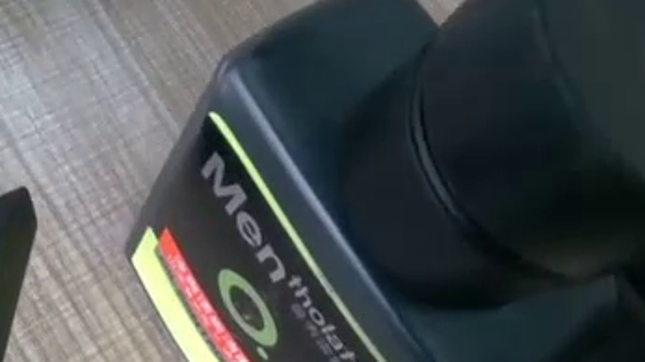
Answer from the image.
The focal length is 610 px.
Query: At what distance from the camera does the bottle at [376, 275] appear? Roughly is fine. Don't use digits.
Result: Three inches
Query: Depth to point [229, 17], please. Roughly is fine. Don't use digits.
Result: Eight inches
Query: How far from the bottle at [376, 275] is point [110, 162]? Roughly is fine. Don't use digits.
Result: Four inches
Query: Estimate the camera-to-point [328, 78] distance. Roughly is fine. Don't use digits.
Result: Three inches
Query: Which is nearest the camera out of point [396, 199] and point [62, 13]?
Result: Point [396, 199]
